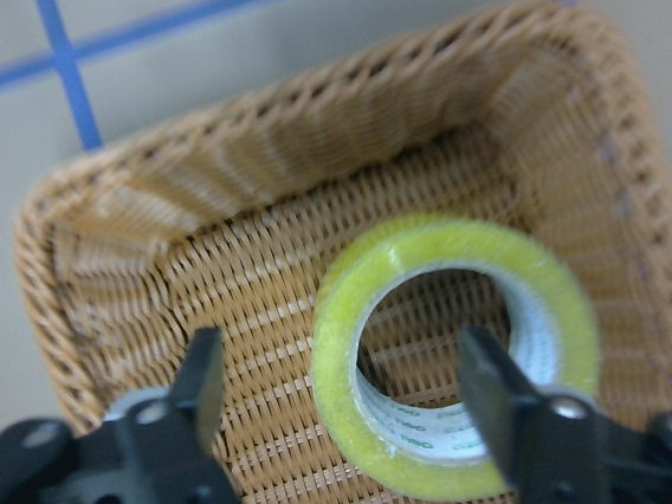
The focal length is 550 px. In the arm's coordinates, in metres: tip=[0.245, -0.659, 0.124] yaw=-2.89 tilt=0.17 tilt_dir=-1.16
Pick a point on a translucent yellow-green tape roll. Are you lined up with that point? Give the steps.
Translucent yellow-green tape roll: at (426, 453)
Going straight down, the gripper lands at: (341, 321)
Offset right in the picture ≈ 0.032 m
Offset up in the picture ≈ -0.054 m
Picture right, in the arm's axes = (cos(yaw), sin(yaw)) = (cos(-2.89), sin(-2.89)) = (-0.969, -0.249)
Picture up, in the arm's axes = (-sin(yaw), cos(yaw)) = (0.249, -0.969)
Move = offset right · picture right + offset up · picture up = 0.032 · (-0.969, -0.249) + (-0.054) · (0.249, -0.969) = (-0.044, 0.044) m
New position = tip + move = (0.245, -0.659) + (-0.044, 0.044) = (0.201, -0.615) m
Length of the move = √((-0.044)² + 0.044²) = 0.062 m
Lined up (within 0.02 m)? 0.062 ≥ 0.02, so no
